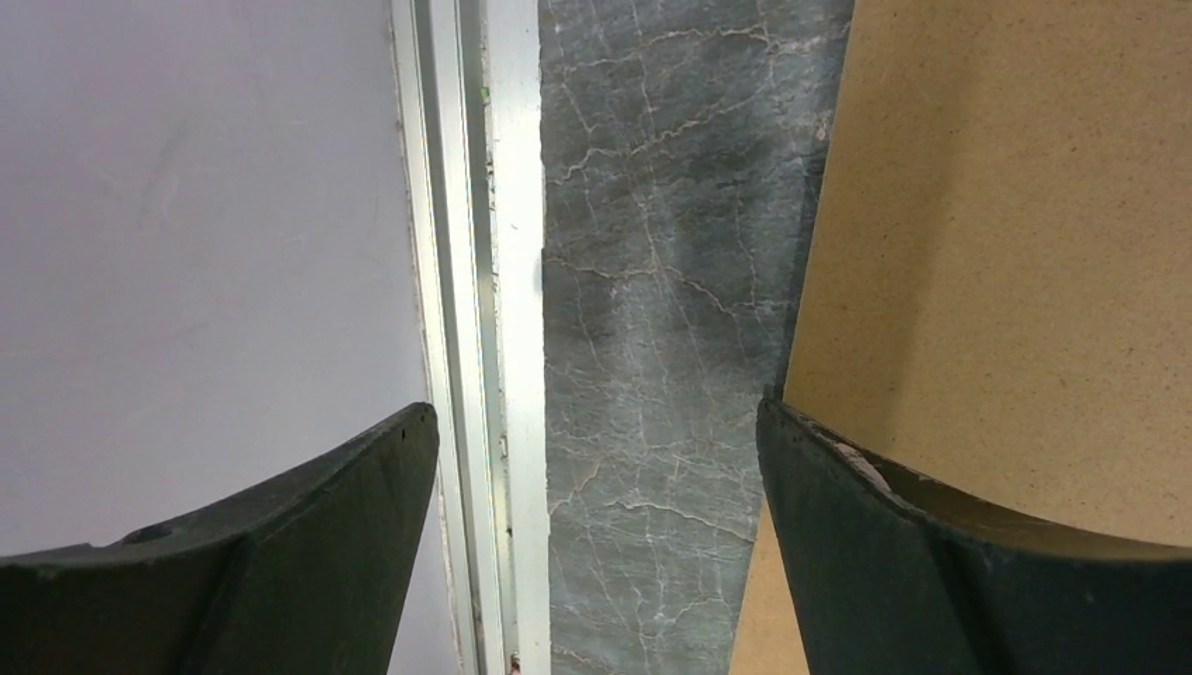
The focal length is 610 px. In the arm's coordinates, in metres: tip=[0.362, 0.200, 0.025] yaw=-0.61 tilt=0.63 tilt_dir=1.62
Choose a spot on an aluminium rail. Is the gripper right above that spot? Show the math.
Aluminium rail: at (487, 280)
Going straight down, the gripper lands at: (625, 384)
Error right in the picture ≈ -0.057 m
Error up in the picture ≈ 0.017 m
Picture right, in the arm's axes = (cos(yaw), sin(yaw)) = (cos(-0.61), sin(-0.61)) = (0.820, -0.573)
Picture up, in the arm's axes = (-sin(yaw), cos(yaw)) = (0.573, 0.820)
Move = error right · picture right + error up · picture up = -0.057 · (0.820, -0.573) + 0.017 · (0.573, 0.820) = (-0.037, 0.047) m
Goal = tip + move = (0.362, 0.200) + (-0.037, 0.047) = (0.325, 0.247) m
Length of the move = √((-0.037)² + 0.047²) = 0.060 m
Lined up (within 0.02 m)? 0.060 ≥ 0.02, so no
